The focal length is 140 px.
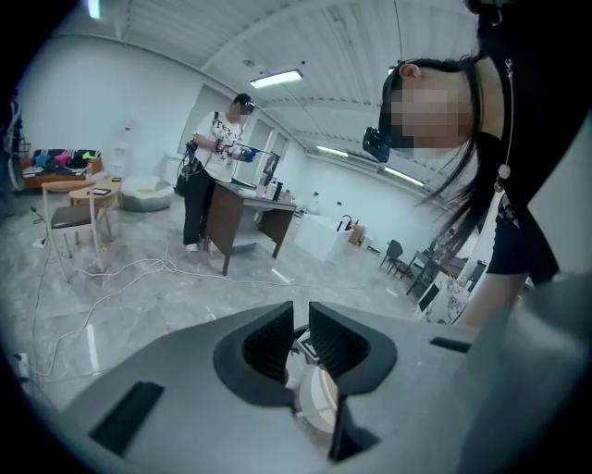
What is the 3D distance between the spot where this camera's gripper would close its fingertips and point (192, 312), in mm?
1004

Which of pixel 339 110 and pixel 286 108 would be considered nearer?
pixel 339 110

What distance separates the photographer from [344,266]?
2372 mm

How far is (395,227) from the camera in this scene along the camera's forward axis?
3965mm

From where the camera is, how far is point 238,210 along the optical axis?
37.70 inches

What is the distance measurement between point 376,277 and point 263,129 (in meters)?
4.883

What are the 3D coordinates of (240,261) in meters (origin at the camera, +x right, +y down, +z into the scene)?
(-0.608, 0.292, 1.405)

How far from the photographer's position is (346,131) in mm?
2972

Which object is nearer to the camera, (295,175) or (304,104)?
(304,104)

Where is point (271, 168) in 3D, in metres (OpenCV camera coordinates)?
(-0.907, -2.322, 4.595)

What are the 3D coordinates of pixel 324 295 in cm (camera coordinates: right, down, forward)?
(28.9, 66.5, 141.3)

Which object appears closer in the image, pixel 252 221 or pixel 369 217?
pixel 252 221

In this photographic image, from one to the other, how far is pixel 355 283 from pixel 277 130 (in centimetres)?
471.9

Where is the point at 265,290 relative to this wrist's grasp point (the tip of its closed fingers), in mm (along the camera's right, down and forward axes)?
(-288, 449, 1070)

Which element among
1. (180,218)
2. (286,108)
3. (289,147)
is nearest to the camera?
(180,218)

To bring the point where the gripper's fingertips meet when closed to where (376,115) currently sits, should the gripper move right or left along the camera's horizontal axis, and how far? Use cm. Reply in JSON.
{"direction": "right", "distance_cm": 127.5}

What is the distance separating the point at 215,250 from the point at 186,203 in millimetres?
570

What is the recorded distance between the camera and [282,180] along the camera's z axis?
4.937m

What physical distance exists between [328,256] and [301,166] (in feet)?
13.571

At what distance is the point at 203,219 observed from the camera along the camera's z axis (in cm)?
130.3

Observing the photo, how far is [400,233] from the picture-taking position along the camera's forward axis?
3879 millimetres

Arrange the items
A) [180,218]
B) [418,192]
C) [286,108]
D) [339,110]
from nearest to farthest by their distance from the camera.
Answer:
[180,218] → [339,110] → [286,108] → [418,192]

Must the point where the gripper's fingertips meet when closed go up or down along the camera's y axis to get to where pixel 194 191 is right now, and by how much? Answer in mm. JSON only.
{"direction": "up", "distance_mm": 431}

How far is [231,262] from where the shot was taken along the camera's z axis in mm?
1329

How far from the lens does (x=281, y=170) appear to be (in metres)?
4.795

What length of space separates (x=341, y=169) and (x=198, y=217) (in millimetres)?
4793

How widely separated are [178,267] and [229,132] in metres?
1.220
